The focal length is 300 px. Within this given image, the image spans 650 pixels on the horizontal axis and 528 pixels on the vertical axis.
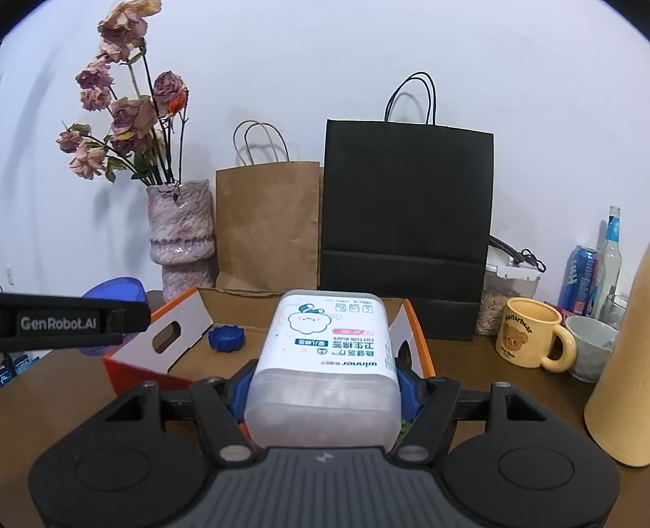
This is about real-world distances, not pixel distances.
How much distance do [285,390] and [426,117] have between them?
53.4 centimetres

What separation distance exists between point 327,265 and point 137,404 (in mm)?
398

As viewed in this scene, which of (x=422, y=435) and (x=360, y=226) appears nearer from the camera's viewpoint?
(x=422, y=435)

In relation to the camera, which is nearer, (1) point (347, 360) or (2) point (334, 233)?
(1) point (347, 360)

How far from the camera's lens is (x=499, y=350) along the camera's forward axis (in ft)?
1.33

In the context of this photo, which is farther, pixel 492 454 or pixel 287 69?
pixel 287 69

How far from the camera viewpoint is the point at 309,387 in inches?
4.22

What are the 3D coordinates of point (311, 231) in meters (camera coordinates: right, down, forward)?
(-0.025, -0.103, 0.497)

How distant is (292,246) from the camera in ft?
1.65

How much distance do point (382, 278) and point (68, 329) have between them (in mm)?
414

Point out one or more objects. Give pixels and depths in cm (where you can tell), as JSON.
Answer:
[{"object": "tan cylinder", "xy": [626, 386]}, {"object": "blue jar", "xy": [116, 291], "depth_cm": 17.7}, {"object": "grey cup", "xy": [593, 345]}, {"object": "small blue bottle cap", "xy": [226, 336], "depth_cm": 40.9}, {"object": "white cotton-bud box", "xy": [325, 366], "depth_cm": 11.4}, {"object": "yellow bear mug", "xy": [528, 337], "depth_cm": 35.5}]

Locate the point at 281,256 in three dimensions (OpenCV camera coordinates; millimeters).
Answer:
(-77, -63, 508)

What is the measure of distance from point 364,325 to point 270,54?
1.945 feet

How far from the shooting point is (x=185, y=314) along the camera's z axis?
411 mm

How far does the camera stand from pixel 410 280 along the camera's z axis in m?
0.45

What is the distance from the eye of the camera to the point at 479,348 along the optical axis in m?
0.43

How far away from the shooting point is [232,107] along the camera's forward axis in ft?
1.64

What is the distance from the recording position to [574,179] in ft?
1.40
